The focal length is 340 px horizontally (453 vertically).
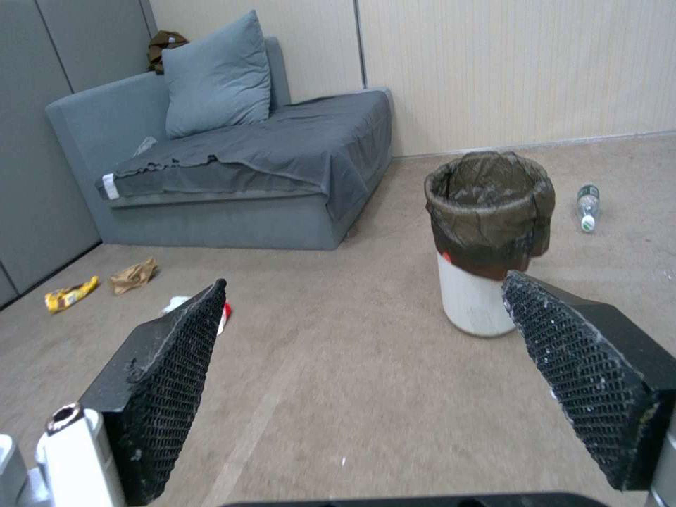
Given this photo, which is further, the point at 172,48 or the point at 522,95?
the point at 172,48

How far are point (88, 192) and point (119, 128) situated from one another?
10.60 inches

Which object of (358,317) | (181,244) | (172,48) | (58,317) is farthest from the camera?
(172,48)

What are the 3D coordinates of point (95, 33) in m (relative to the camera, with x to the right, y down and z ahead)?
(-1.165, -0.823, 1.640)

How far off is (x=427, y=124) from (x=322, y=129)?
0.659 m

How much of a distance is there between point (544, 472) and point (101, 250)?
186.7 centimetres

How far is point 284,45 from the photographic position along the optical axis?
1.745 metres

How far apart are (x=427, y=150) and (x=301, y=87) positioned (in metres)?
0.695

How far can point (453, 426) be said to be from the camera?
63.2 cm

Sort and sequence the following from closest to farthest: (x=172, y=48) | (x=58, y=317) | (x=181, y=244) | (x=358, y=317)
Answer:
(x=358, y=317) → (x=58, y=317) → (x=181, y=244) → (x=172, y=48)

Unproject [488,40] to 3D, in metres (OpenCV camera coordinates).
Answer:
(0.632, -0.686, 1.418)

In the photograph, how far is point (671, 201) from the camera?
99.5 centimetres

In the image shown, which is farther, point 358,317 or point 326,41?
point 326,41

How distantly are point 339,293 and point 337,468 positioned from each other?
444 mm

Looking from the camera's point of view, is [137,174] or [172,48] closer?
[137,174]

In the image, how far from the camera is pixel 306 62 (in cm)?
173.9

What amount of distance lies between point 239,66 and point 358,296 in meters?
1.104

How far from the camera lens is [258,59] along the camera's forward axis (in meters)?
1.612

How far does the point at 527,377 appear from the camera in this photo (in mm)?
675

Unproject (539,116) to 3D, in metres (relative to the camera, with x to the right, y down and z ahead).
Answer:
(0.872, -0.462, 1.462)

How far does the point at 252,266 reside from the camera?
123.1 centimetres

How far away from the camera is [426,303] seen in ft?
2.964

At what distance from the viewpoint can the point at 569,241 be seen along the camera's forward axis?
0.959 meters
